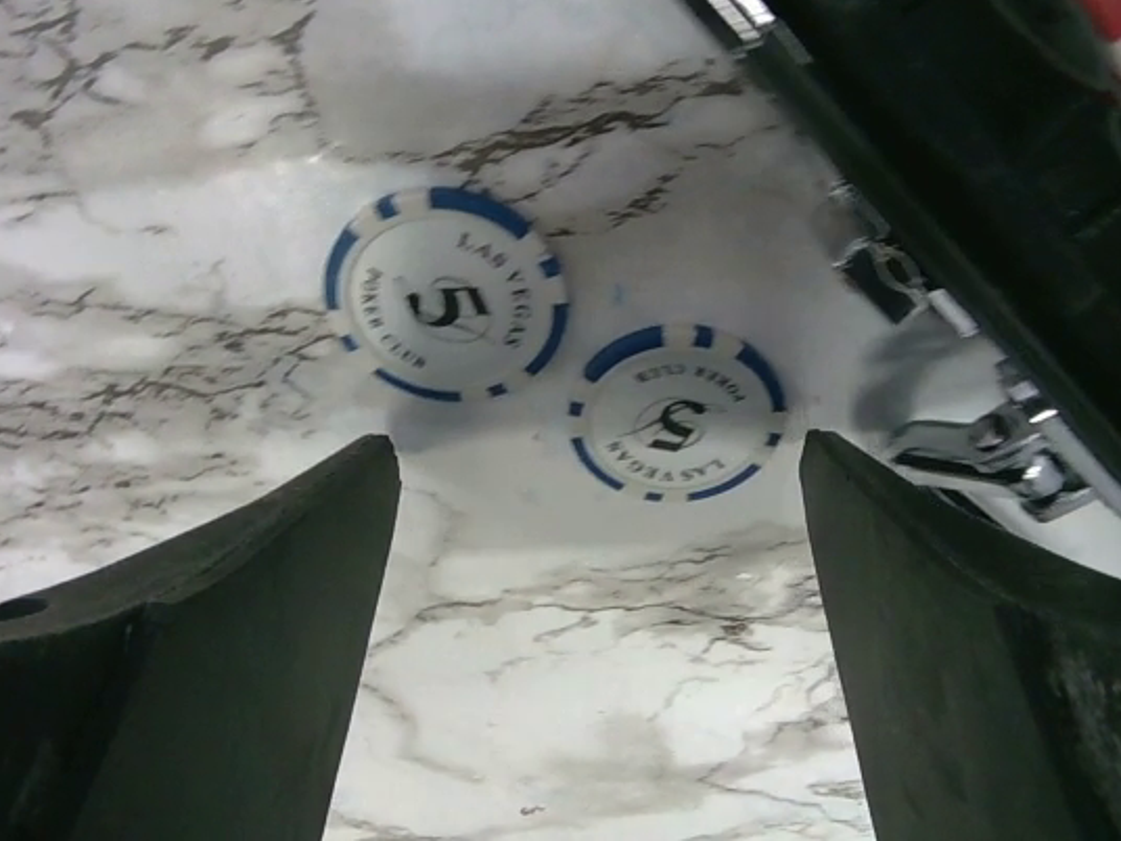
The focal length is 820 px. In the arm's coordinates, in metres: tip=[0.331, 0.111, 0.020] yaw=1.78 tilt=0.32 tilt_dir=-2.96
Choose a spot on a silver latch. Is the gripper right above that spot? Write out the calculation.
Silver latch: pixel (963, 434)
Going straight down, the gripper lands at: (600, 429)
Offset right in the image ≈ 0.058 m
Offset up in the image ≈ 0.013 m
Image right, in the arm's axes = (cos(yaw), sin(yaw)) = (cos(1.78), sin(1.78)) = (-0.208, 0.978)
Image up, in the arm's axes = (-sin(yaw), cos(yaw)) = (-0.978, -0.208)
Move = offset right × image right + offset up × image up = 0.058 × (-0.208, 0.978) + 0.013 × (-0.978, -0.208) = (-0.025, 0.054) m
Goal = tip + move = (0.331, 0.111) + (-0.025, 0.054) = (0.306, 0.165) m
Distance to move = √((-0.025)² + 0.054²) = 0.060 m
Lined up (within 0.02 m)? 0.060 ≥ 0.02, so no
